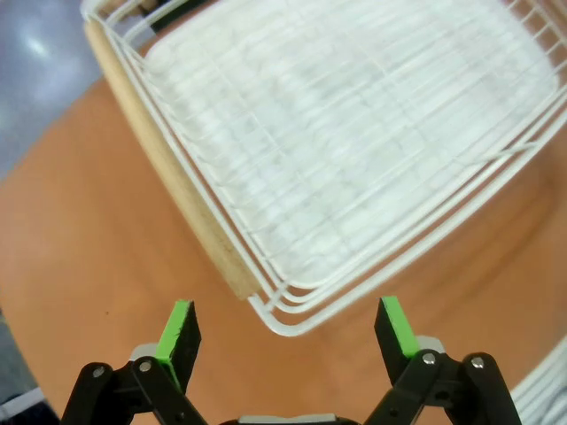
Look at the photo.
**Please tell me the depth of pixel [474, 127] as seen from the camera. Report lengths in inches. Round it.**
11 inches

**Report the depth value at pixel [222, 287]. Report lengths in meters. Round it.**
0.30 meters

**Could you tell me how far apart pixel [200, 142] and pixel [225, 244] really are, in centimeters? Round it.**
18 centimeters

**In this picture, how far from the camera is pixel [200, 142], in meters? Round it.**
0.30 meters

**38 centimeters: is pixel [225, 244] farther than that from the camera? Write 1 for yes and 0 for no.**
0

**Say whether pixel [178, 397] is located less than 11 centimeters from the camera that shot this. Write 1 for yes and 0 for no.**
1

